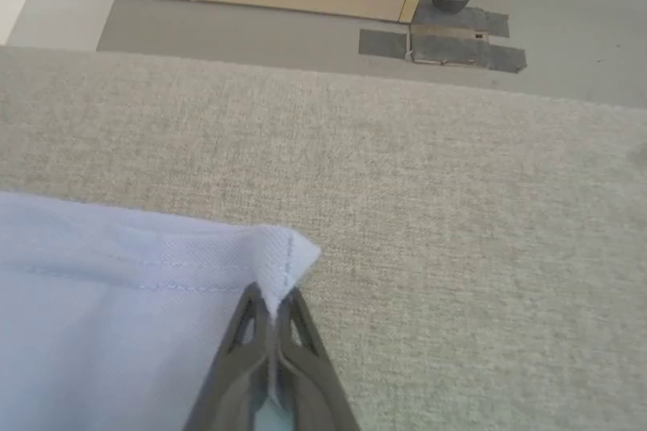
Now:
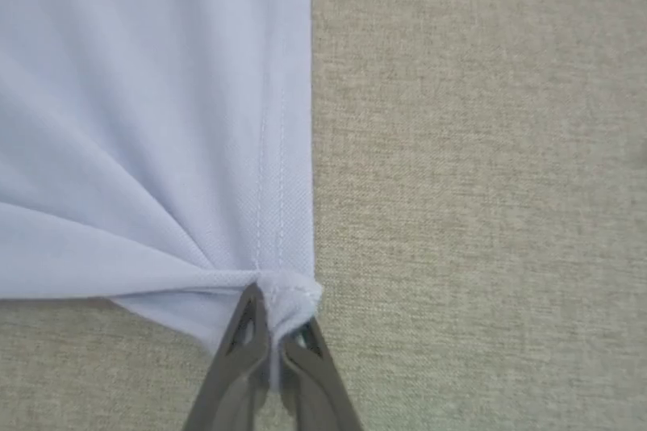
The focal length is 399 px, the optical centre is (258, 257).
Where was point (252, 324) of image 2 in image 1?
on the gripper
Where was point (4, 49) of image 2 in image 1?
out of view
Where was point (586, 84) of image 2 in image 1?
out of view
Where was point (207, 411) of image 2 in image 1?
on the gripper
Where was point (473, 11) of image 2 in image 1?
out of view
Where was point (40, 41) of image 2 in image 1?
out of view
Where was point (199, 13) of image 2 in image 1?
out of view
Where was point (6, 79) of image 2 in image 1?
out of view
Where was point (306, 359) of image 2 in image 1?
on the gripper
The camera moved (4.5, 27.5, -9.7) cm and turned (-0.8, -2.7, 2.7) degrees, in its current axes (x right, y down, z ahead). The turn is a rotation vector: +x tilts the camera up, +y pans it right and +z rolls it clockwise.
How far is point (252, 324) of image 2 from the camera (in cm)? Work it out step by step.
Same point in image 1: it moves with the camera, so can't triangulate
Estimated depth ≈ 9.1 cm
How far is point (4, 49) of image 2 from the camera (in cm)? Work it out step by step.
Same point in image 1: out of view, so can't triangulate
Estimated depth ≈ 15.5 cm
